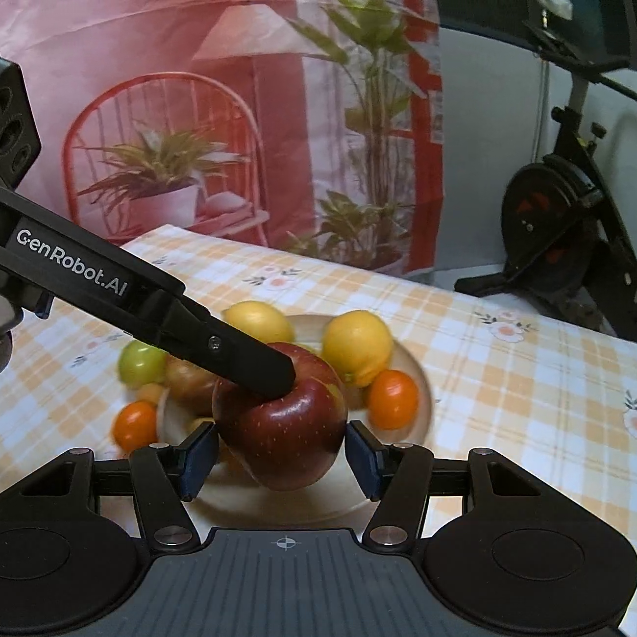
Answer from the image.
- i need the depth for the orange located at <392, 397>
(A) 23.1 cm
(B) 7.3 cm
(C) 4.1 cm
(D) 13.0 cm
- (A)
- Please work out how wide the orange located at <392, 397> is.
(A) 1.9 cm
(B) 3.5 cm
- (B)
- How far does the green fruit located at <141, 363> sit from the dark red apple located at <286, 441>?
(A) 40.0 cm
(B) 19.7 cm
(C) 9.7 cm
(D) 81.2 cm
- (B)
